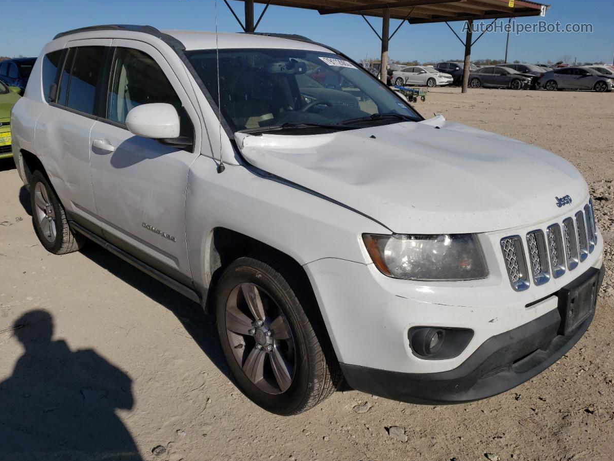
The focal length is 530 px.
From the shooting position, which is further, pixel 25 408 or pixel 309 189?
pixel 25 408

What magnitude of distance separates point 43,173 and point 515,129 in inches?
436

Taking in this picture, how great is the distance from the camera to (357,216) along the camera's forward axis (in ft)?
7.09

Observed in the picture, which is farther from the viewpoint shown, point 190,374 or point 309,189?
point 190,374

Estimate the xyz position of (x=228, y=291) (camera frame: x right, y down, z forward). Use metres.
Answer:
(-0.41, 0.31, 2.74)

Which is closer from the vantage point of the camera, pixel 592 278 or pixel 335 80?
pixel 592 278

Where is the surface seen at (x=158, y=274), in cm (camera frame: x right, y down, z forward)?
(-94, 28, 336)

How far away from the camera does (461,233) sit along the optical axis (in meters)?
2.13

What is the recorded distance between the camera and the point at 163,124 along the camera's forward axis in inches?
109

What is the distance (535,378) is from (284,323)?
1.57 metres

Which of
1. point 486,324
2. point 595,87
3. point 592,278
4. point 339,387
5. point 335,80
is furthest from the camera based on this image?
point 595,87

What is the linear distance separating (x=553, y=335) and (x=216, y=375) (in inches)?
72.1

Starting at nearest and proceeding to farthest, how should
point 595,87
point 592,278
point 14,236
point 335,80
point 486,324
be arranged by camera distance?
point 486,324 < point 592,278 < point 335,80 < point 14,236 < point 595,87

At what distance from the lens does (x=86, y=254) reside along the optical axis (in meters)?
5.01

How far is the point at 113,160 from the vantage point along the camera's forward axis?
342 centimetres

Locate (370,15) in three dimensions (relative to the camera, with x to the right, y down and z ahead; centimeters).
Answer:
(253, -853, 2109)

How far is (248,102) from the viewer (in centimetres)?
304

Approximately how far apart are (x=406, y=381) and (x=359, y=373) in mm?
199

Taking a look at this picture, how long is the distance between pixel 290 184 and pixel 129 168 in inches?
52.5

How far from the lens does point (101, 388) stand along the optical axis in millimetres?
2987

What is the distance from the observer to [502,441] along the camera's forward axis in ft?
8.47

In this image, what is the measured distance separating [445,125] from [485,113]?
565 inches

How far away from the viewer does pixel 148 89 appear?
3.26 meters
